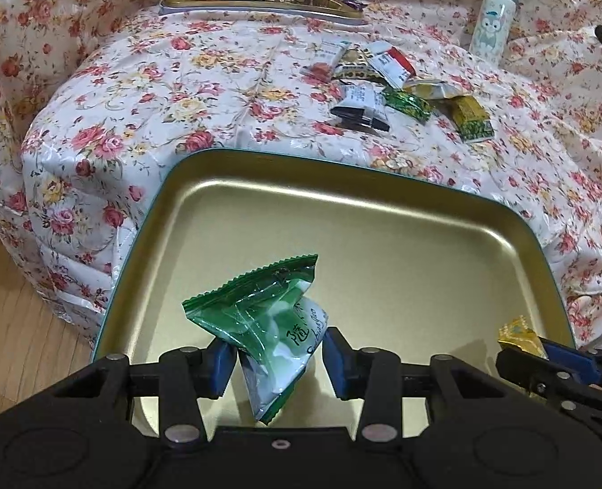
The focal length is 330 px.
Question: Camera distance of the bottle at (492, 11)?
1: 9.7 cm
2: 41.9 cm
3: 25.7 cm
4: 15.8 cm
Answer: 2

Question: Could you figure out which of the gold tray at (435, 243) and the green snack packet at (268, 323) is farther away?
1: the green snack packet
2: the gold tray
Answer: 2

Question: What distance separates the floral-covered sofa at (172, 99) from the camera?
1: 76.2 cm
2: 27.1 cm
3: 45.5 cm
Answer: 2

Question: Is the surface at (468, 314) or the surface at (118, 7) the nearer one?
1: the surface at (118, 7)
2: the surface at (468, 314)
Answer: 2

